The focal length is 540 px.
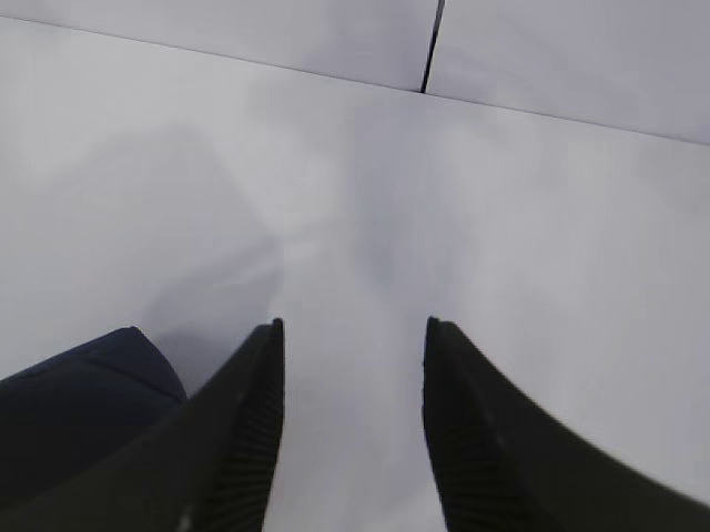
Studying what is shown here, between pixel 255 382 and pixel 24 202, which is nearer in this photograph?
pixel 255 382

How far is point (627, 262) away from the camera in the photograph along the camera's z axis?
35.8cm

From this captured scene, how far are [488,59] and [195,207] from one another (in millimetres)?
222

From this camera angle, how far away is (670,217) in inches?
14.46

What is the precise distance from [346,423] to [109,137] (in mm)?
259

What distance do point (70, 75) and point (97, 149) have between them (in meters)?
0.070

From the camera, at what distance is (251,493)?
0.089 meters

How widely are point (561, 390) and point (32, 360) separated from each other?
0.321 metres

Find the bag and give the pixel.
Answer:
(77, 389)

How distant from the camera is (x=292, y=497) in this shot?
30.8cm

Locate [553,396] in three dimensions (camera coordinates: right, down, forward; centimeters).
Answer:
(11.7, 9.0, 32.8)

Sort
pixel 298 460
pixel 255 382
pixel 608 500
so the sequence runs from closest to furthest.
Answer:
pixel 608 500, pixel 255 382, pixel 298 460

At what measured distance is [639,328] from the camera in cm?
34.2

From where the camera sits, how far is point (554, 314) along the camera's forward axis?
0.345 meters

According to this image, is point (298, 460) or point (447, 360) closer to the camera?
point (447, 360)

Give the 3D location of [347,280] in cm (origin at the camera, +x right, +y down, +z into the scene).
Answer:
(-0.6, 2.3, 35.3)

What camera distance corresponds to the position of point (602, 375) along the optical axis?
0.332 m

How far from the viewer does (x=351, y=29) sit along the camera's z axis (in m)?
0.370
